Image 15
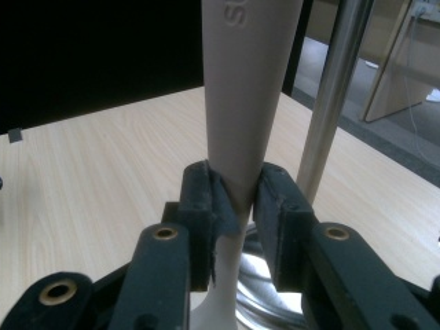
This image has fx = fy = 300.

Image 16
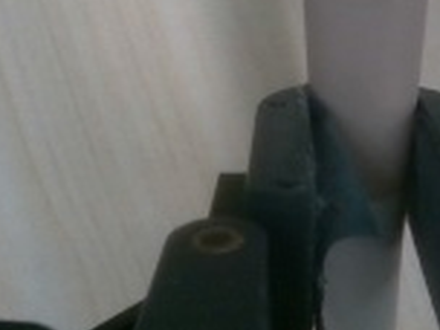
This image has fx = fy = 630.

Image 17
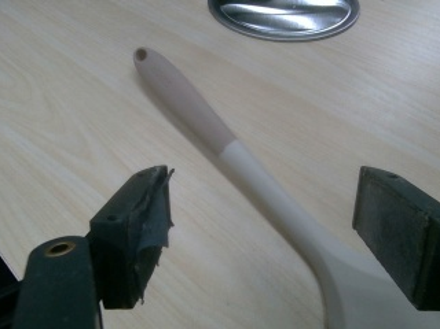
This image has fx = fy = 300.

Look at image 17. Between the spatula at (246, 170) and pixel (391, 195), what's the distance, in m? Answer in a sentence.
That's roughly 0.099 m.

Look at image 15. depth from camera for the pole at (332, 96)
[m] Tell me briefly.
About 0.210 m from the camera.

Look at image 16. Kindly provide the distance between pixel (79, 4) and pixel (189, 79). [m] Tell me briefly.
Approximately 0.029 m.

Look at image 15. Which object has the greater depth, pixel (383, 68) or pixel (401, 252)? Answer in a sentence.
My answer is pixel (383, 68).

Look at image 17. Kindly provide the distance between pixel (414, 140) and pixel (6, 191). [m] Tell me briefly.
About 0.244 m.

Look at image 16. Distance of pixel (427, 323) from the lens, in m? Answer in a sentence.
It's about 0.143 m away.

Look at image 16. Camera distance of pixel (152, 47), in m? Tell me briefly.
Looks like 0.141 m.

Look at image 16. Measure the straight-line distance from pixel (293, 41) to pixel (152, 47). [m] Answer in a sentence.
That's roughly 0.032 m.

